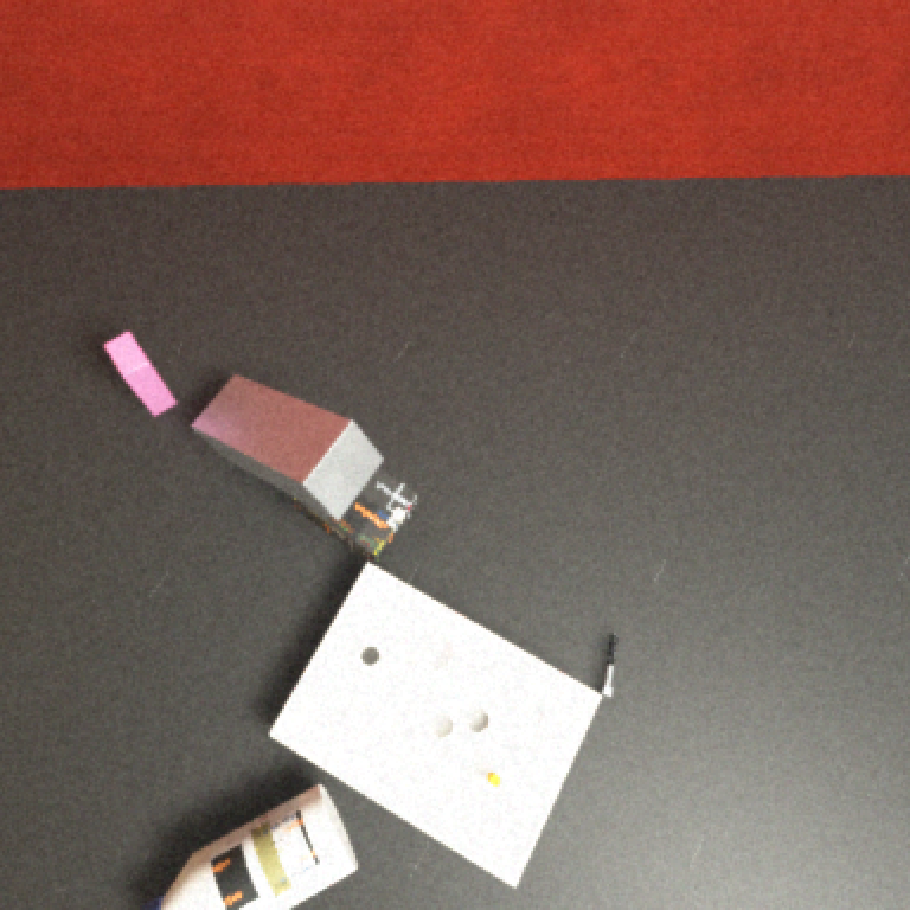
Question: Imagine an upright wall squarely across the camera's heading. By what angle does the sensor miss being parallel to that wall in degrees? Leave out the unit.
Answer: 71

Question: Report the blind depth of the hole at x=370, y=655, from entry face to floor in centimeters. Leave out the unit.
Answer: 1.8

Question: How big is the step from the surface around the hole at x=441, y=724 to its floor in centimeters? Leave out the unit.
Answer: 0.6

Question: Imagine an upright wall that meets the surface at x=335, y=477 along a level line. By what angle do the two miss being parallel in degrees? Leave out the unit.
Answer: 34

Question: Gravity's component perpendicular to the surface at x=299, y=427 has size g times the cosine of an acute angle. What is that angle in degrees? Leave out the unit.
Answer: 34

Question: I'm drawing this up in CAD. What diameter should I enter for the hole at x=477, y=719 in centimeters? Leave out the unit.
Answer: 1.6

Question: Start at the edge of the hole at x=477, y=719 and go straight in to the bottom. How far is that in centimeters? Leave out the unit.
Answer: 1.0

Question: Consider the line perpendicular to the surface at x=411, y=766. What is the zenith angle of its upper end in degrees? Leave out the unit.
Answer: 0

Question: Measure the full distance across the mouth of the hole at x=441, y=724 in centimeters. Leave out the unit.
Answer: 1.6

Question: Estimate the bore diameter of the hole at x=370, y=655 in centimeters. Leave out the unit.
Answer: 1.3

